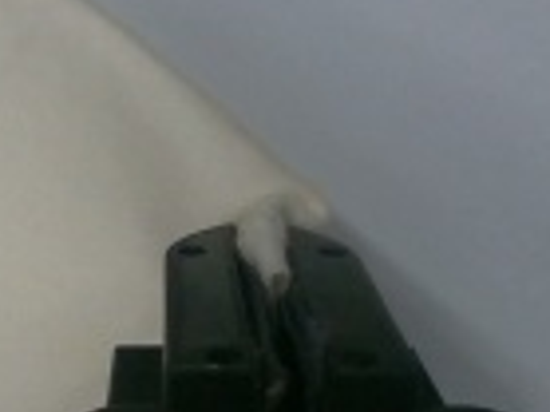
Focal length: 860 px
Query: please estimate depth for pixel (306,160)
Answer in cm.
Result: 16.7 centimetres
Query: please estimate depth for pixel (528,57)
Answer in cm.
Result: 18.4 centimetres
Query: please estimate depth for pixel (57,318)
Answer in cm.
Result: 14.0 centimetres
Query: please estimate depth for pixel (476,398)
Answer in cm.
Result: 14.9 centimetres
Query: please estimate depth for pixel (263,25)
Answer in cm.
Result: 18.0 centimetres
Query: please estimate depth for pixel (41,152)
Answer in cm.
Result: 16.0 centimetres
